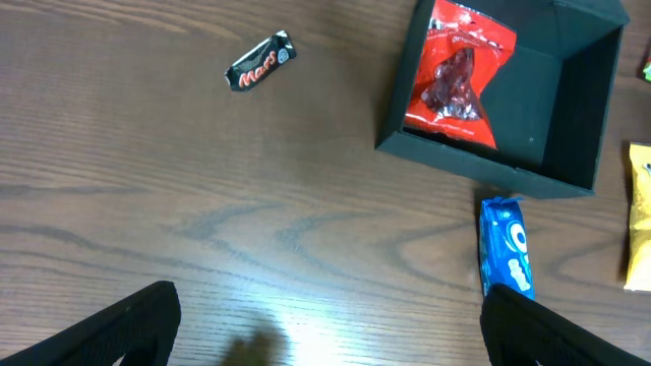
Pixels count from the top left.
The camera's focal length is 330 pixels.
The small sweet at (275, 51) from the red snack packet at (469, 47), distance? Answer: 20.4 cm
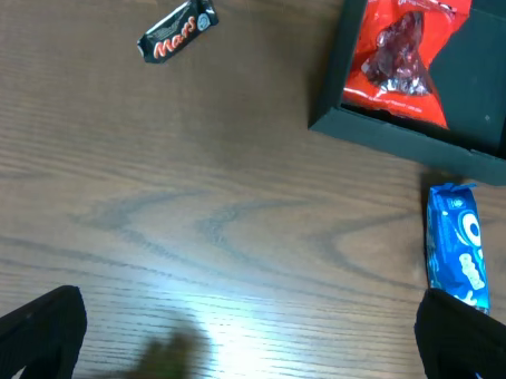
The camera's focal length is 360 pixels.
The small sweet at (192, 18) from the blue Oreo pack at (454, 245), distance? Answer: 31.7 cm
